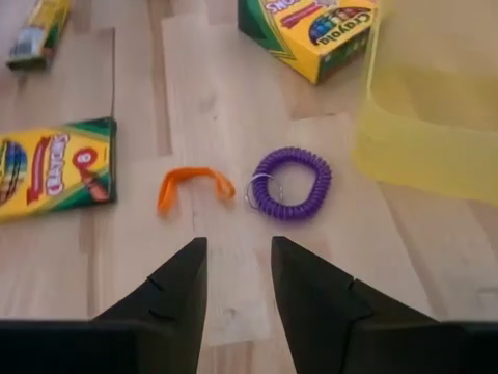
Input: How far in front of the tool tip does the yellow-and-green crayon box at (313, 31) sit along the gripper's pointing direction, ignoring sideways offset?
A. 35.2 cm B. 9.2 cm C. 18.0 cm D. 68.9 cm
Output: C
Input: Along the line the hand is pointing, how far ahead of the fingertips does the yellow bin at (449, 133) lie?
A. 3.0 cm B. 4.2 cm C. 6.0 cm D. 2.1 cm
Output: C
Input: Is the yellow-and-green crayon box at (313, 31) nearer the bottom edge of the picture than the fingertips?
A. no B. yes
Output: A
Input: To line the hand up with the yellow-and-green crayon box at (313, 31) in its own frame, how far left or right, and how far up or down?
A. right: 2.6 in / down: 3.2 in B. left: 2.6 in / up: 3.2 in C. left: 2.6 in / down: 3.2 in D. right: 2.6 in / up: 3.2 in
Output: D
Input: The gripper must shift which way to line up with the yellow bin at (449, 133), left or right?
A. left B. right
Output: B
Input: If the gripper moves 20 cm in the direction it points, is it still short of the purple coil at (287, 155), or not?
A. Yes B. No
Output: B
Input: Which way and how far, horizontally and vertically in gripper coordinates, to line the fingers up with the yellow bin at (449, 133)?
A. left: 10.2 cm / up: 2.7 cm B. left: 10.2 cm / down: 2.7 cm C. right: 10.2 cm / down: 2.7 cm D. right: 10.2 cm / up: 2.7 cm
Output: D
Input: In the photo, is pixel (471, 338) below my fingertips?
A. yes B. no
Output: A
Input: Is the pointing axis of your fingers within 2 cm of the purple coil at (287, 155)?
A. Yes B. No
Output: B
